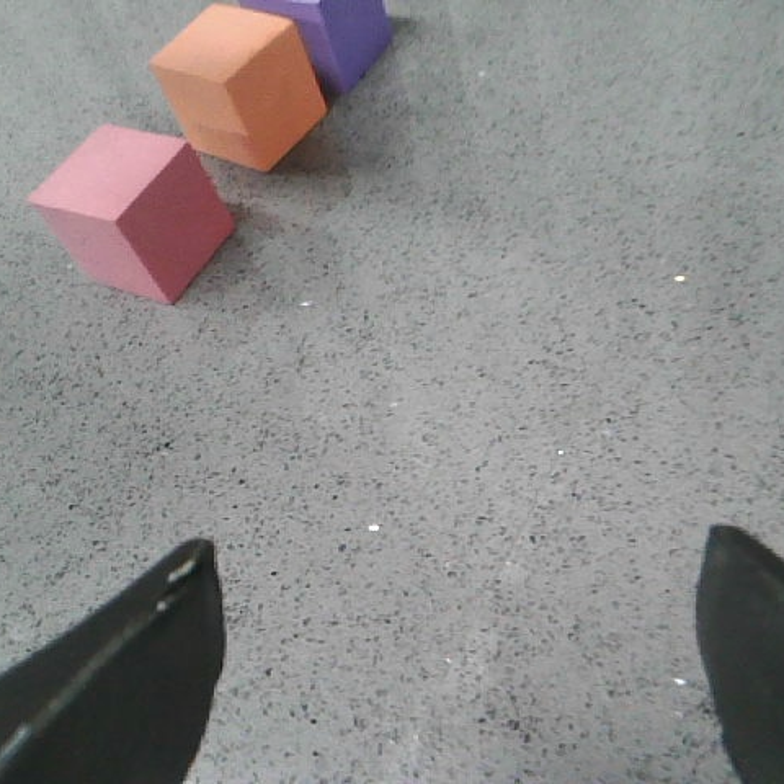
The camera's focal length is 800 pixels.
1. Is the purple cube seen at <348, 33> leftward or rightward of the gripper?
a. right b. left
b
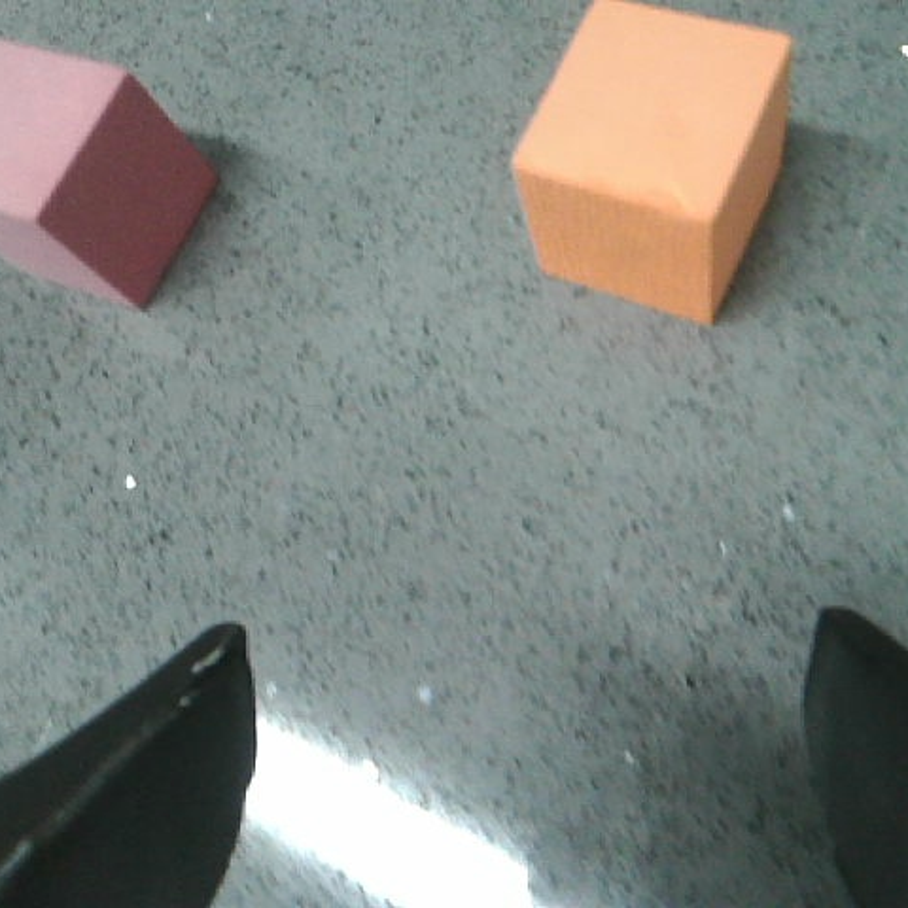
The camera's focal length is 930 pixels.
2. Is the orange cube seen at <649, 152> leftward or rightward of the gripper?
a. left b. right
b
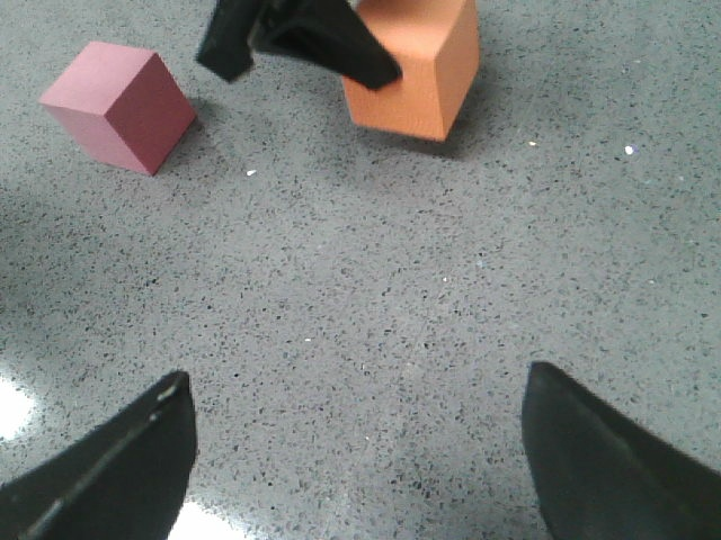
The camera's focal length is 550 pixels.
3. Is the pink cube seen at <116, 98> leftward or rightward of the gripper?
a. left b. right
a
